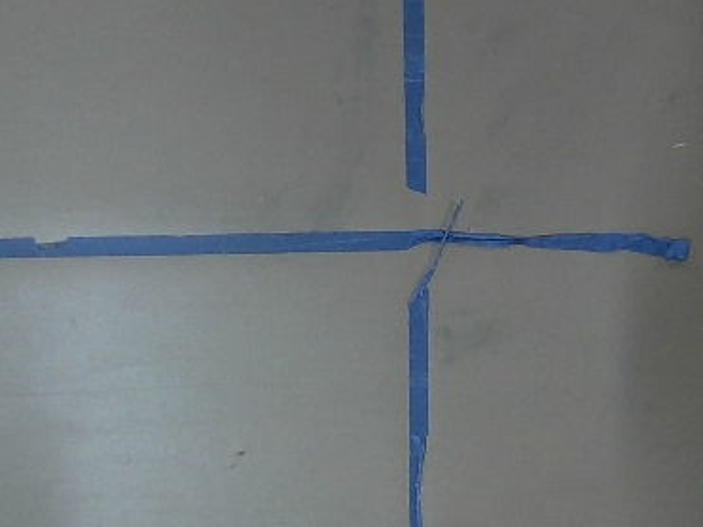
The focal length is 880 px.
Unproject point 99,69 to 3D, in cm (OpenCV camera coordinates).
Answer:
(-11.9, -9.2, 43.4)

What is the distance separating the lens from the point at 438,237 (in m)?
0.434

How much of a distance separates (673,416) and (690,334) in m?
0.043

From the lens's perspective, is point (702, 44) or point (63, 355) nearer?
point (702, 44)

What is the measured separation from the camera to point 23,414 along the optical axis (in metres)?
0.452

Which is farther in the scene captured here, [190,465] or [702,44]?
[190,465]

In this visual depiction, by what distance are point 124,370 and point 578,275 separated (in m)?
0.233

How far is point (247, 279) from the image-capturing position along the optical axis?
17.33 inches

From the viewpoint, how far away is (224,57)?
430 mm

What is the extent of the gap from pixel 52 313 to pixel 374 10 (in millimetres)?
217

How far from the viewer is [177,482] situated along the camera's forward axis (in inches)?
17.80

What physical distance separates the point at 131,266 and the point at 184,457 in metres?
0.101

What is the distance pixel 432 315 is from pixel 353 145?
0.302ft

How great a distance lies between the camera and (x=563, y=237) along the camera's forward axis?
43.1cm

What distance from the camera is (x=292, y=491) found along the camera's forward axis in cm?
45.0

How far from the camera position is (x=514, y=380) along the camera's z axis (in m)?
0.439

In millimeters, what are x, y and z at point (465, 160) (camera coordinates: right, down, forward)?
(55, -50, 430)

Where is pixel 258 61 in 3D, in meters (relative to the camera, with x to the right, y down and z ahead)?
(-0.044, -0.095, 0.430)

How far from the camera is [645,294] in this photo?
0.432 metres

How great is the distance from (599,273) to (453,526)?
15.0 cm

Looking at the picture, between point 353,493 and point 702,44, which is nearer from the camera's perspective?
point 702,44
